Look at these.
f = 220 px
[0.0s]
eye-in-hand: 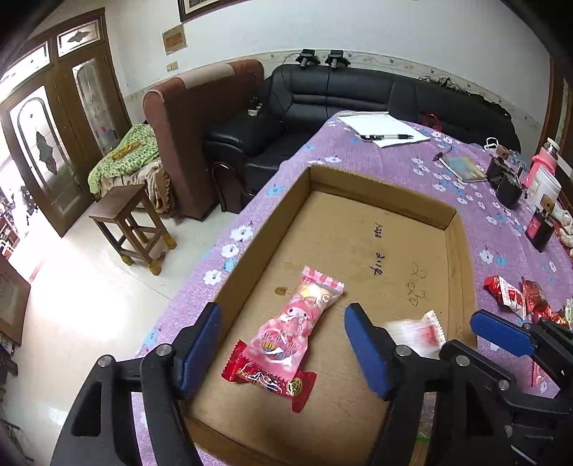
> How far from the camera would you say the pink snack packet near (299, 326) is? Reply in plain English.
The camera sees the pink snack packet near (299, 326) at a depth of 6.1 in.
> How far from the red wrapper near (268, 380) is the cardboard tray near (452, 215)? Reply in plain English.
The segment joining the cardboard tray near (452, 215) and the red wrapper near (268, 380) has a length of 10.6 in.
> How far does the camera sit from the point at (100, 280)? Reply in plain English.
Measured from the camera, the point at (100, 280) is 47.1 in away.
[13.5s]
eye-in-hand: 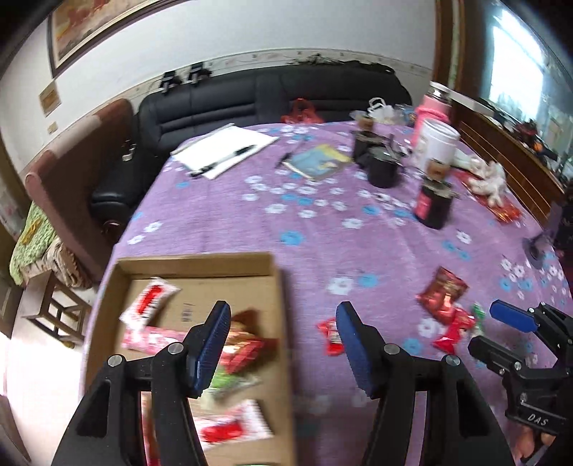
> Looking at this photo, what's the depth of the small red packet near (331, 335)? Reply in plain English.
Along the camera's viewing axis, the small red packet near (331, 335) is 7.7 in out.
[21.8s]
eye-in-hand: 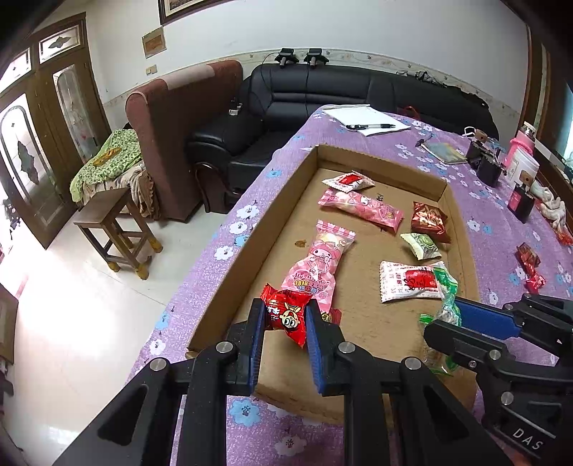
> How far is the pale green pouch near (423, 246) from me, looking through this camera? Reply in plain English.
The pale green pouch near (423, 246) sits 7.2 in from the camera.
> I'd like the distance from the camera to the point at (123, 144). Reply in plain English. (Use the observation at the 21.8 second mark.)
The distance from the camera to the point at (123, 144) comes out to 62.1 in.
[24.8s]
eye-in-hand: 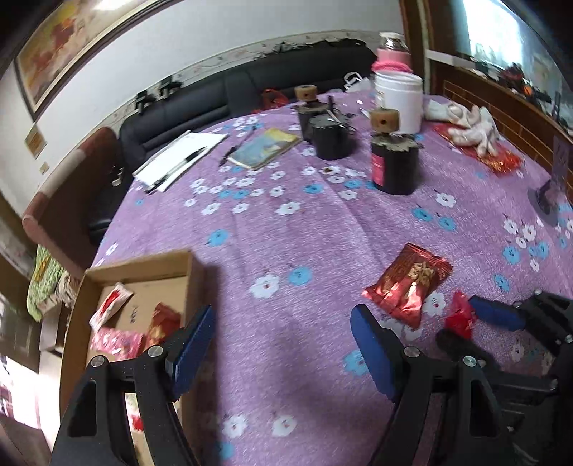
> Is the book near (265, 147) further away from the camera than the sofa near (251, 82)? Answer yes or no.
no
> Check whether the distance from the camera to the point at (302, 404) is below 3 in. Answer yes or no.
no
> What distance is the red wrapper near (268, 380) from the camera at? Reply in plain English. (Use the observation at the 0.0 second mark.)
The range from the camera to the red wrapper near (268, 380) is 5.2 in.
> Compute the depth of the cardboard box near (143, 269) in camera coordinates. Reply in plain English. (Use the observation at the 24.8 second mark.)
The cardboard box near (143, 269) sits 8.4 in from the camera.
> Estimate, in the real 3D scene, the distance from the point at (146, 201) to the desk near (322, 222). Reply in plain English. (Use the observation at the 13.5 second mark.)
From the point at (146, 201) to the desk near (322, 222) it is 12.7 in.
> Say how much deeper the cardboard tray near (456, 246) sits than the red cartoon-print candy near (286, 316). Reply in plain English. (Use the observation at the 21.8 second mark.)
The offset in depth of the cardboard tray near (456, 246) relative to the red cartoon-print candy near (286, 316) is 2.8 in.
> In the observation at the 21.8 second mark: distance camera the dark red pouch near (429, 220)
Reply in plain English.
The dark red pouch near (429, 220) is at a depth of 8.3 in.
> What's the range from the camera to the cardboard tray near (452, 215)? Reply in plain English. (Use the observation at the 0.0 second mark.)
The distance from the camera to the cardboard tray near (452, 215) comes out to 8.4 in.
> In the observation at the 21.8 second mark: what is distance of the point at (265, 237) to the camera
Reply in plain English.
The point at (265, 237) appears at a camera distance of 8.0 in.
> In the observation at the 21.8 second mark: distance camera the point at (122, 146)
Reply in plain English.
The point at (122, 146) is at a depth of 61.7 in.
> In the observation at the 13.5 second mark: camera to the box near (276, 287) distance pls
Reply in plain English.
As far as I can tell, the box near (276, 287) is 7.8 in from the camera.
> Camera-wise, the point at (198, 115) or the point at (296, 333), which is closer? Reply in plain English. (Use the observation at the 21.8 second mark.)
Of the point at (198, 115) and the point at (296, 333), the camera is closer to the point at (296, 333).
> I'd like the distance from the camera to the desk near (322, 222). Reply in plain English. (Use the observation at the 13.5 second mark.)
Seen from the camera, the desk near (322, 222) lies at a depth of 11.5 in.
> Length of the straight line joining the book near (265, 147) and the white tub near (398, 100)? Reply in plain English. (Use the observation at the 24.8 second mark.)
Taking depth into account, the book near (265, 147) and the white tub near (398, 100) are 9.4 in apart.
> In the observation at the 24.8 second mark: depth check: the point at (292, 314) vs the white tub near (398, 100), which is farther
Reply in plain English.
Between the point at (292, 314) and the white tub near (398, 100), the more distant from the lens is the white tub near (398, 100).
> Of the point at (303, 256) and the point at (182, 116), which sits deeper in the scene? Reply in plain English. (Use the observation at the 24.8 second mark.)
Given the point at (303, 256) and the point at (182, 116), the farther one from the lens is the point at (182, 116).
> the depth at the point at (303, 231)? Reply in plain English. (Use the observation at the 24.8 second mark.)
The depth at the point at (303, 231) is 8.8 in.
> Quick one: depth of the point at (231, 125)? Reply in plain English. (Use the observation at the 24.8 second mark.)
The point at (231, 125) appears at a camera distance of 17.8 in.
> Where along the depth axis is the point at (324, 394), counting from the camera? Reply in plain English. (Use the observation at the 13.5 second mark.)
Looking through the camera, the point at (324, 394) is about 6.4 in away.
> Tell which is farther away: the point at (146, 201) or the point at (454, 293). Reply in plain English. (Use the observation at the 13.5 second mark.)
Ranking the point at (146, 201) and the point at (454, 293) by depth, the farther comes out as the point at (146, 201).
